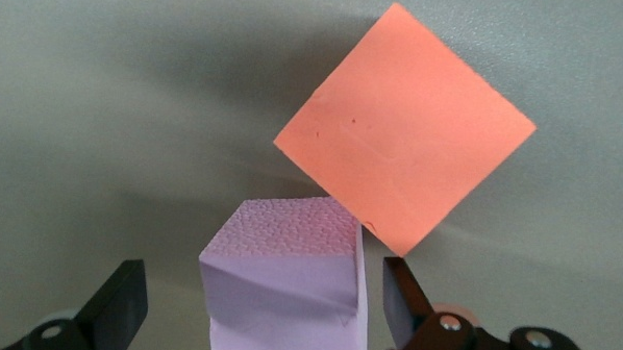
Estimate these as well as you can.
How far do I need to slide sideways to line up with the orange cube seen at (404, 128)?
Right by 45mm
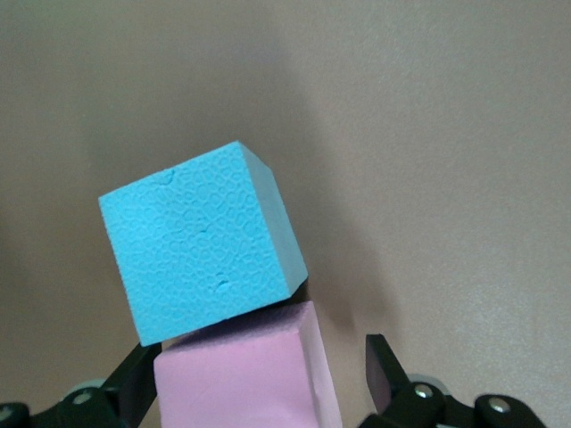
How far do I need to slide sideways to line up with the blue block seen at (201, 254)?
Left by 21mm
